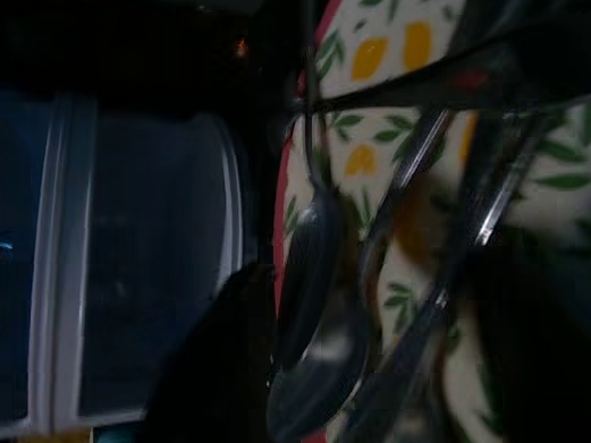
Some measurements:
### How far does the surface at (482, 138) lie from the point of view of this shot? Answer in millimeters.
approx. 99 millimeters

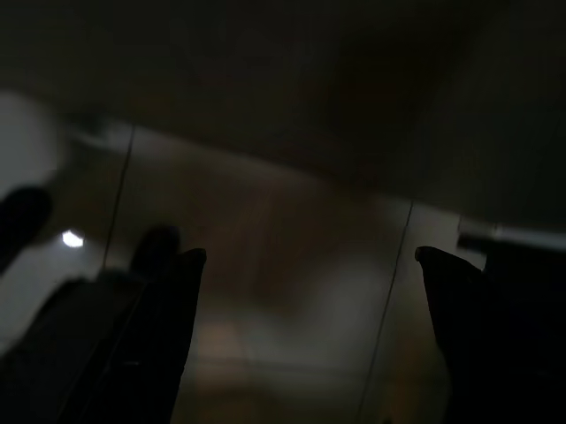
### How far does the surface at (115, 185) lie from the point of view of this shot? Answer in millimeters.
approx. 608 millimeters

